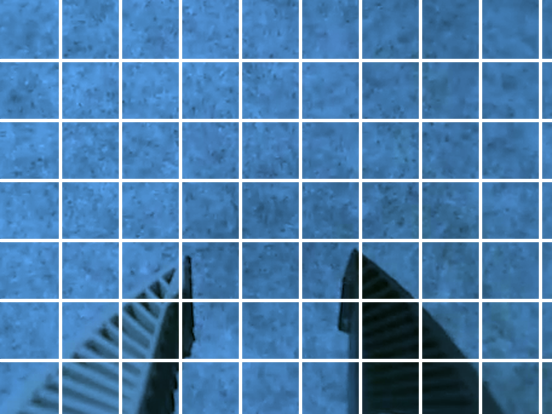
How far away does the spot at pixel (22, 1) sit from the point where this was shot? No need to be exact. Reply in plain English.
The spot at pixel (22, 1) appears at a camera distance of 15 centimetres.
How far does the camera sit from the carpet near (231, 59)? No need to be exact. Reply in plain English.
In camera coordinates, the carpet near (231, 59) has a depth of 16 centimetres.
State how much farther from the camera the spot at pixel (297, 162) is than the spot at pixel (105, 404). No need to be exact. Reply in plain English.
Along the depth axis, the spot at pixel (297, 162) lies beyond the spot at pixel (105, 404) by 7 centimetres.
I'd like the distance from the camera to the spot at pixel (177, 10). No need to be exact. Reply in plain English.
The camera is separated from the spot at pixel (177, 10) by 16 centimetres.
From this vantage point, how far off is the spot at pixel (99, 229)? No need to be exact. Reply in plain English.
The spot at pixel (99, 229) appears at a camera distance of 15 centimetres.
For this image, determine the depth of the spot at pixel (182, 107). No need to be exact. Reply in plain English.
The spot at pixel (182, 107) has a depth from the camera of 16 centimetres.
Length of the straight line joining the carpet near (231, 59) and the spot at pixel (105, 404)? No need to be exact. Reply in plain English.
Going straight from the carpet near (231, 59) to the spot at pixel (105, 404) covers 10 centimetres.
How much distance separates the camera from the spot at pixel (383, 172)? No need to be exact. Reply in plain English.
The depth of the spot at pixel (383, 172) is 16 centimetres.
